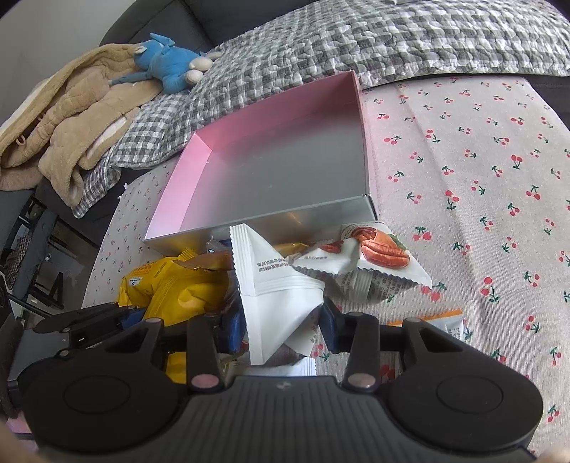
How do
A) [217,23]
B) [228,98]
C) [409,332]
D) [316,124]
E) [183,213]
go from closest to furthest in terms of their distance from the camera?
[409,332], [316,124], [183,213], [228,98], [217,23]

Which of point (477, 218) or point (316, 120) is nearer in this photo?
point (477, 218)

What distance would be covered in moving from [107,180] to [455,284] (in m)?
0.76

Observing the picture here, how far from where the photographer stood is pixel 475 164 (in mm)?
182

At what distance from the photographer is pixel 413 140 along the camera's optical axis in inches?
8.87

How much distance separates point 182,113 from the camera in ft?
1.47

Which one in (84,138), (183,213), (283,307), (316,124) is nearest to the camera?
(283,307)

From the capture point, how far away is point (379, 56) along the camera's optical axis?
260mm

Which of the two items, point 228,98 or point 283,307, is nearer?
point 283,307

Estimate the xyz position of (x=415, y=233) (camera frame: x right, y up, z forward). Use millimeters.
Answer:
(101, 7, 184)

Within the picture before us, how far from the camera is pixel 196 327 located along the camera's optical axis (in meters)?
0.08

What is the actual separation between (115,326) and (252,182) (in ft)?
0.70

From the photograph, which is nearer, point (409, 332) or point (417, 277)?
point (409, 332)

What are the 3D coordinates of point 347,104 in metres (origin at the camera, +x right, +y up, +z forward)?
(0.081, 0.171, 0.293)

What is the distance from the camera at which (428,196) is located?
0.631ft

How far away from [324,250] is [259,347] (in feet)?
0.22

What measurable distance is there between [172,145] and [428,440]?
0.51 metres

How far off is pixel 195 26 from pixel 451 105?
86.2cm

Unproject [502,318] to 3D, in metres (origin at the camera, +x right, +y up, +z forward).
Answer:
(0.143, -0.050, 0.123)

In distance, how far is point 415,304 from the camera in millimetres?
160

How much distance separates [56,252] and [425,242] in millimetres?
2725

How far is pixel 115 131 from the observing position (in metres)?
0.62

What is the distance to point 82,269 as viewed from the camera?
5.270 feet
